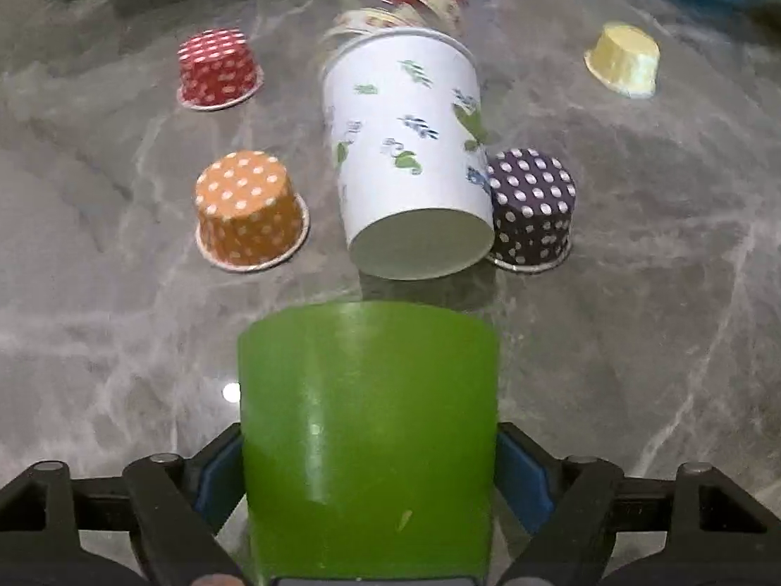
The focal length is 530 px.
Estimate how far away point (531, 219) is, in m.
0.19
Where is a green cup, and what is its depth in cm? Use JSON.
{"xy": [369, 405], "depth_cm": 10.5}
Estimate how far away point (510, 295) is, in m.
0.20
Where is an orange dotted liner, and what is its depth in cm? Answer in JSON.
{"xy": [251, 215], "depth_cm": 19.0}
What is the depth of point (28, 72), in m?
0.30
